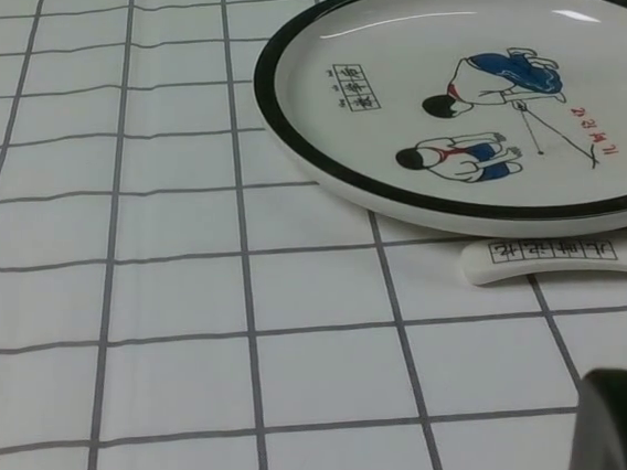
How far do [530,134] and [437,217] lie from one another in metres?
0.087

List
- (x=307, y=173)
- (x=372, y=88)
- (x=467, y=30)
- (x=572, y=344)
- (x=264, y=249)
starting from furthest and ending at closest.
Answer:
(x=467, y=30) > (x=372, y=88) > (x=307, y=173) > (x=264, y=249) > (x=572, y=344)

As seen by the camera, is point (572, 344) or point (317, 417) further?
point (572, 344)

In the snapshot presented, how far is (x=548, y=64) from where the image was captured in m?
0.440

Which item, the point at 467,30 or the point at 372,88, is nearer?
the point at 372,88

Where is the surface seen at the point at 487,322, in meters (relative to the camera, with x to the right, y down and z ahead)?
(0.055, 0.028, 0.323)

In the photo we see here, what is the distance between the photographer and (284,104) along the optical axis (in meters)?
0.397

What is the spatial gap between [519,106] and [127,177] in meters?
0.163

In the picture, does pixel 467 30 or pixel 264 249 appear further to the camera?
pixel 467 30

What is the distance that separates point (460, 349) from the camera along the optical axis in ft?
1.031

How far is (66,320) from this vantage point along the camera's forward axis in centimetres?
32.4

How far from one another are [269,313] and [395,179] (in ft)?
0.267

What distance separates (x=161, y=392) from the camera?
0.300m

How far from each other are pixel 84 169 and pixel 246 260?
88 mm

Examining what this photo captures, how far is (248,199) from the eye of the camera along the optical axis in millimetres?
375

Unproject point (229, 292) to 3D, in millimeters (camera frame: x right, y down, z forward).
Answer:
(-28, 19, 334)

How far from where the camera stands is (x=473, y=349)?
31.4 centimetres

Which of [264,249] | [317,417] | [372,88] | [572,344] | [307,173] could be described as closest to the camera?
[317,417]

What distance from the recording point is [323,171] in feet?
1.146

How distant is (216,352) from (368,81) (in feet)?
0.549

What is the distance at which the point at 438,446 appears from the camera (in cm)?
28.4

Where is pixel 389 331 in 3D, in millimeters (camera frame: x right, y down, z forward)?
(24, 31, 319)

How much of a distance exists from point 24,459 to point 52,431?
0.037 feet
